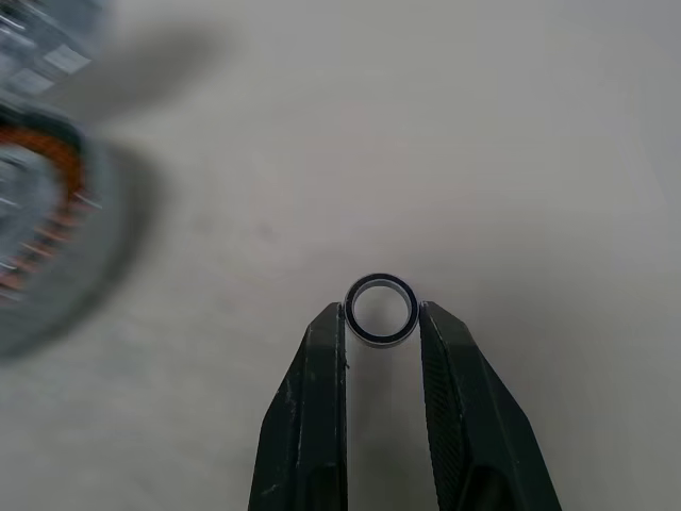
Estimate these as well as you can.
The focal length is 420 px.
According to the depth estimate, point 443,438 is 74 mm from the camera.
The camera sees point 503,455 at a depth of 61 mm.
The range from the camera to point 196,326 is 136 mm.
